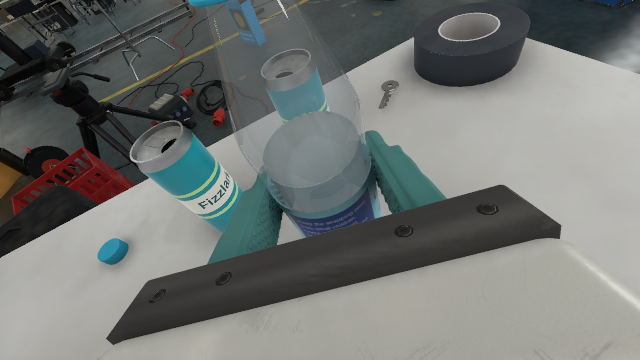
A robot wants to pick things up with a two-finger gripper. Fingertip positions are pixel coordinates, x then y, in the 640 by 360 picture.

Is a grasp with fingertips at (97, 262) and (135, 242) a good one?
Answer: Yes

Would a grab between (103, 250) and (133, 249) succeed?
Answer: Yes

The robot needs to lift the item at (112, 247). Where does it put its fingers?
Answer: [[101, 272], [130, 235]]

